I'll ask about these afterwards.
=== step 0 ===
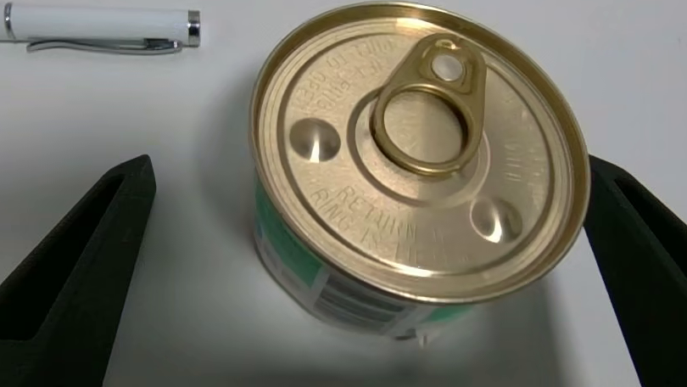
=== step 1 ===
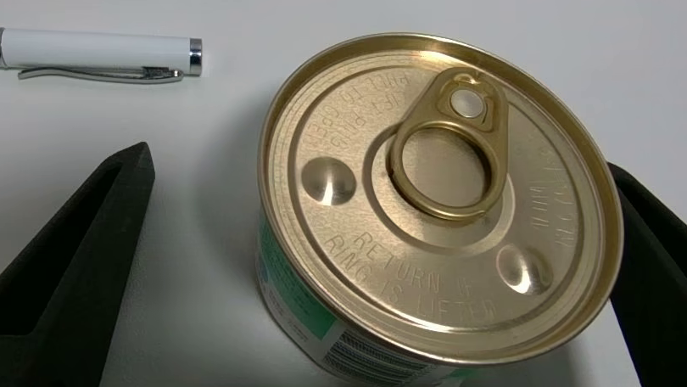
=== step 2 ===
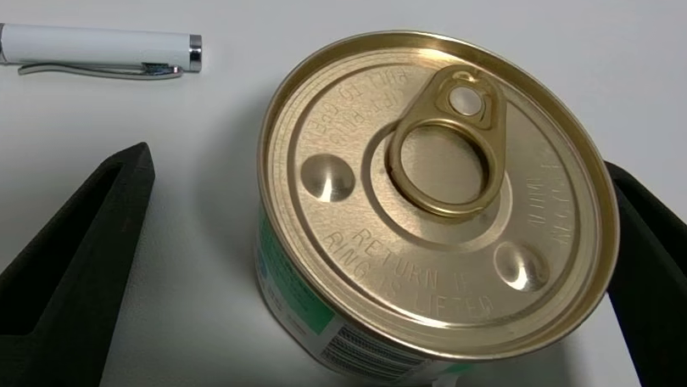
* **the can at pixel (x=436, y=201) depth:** 9.1 cm
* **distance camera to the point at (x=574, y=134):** 10.9 cm
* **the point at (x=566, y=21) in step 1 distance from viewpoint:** 18.6 cm
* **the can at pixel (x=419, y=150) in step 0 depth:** 11.1 cm
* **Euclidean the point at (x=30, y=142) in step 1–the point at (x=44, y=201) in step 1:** 1.5 cm
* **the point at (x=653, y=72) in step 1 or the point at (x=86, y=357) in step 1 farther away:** The point at (x=653, y=72) in step 1
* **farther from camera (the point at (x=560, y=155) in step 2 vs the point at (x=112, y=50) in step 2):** The point at (x=112, y=50) in step 2
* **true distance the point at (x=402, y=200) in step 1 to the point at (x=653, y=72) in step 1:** 13.6 cm
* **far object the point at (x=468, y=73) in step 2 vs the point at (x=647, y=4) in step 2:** The point at (x=647, y=4) in step 2
